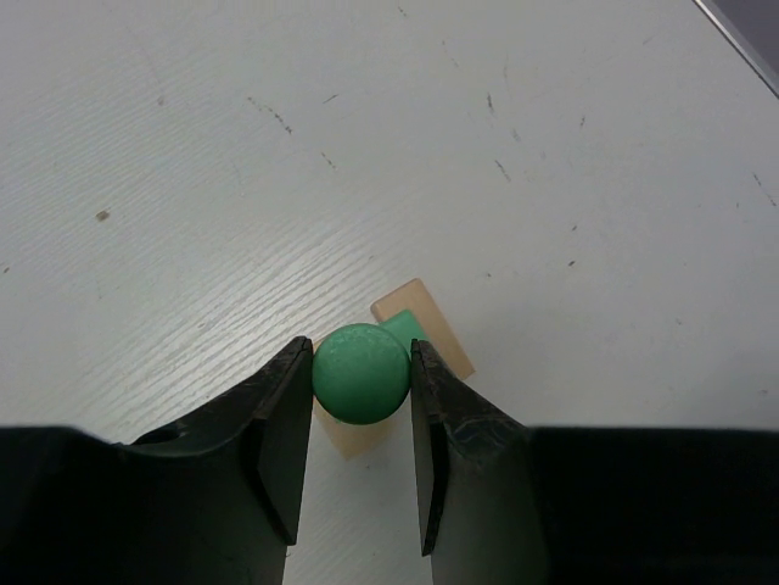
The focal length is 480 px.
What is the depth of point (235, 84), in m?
0.278
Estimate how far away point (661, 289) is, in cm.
28.6
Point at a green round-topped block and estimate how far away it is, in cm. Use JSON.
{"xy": [360, 374], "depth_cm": 13.6}
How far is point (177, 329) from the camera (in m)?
0.255
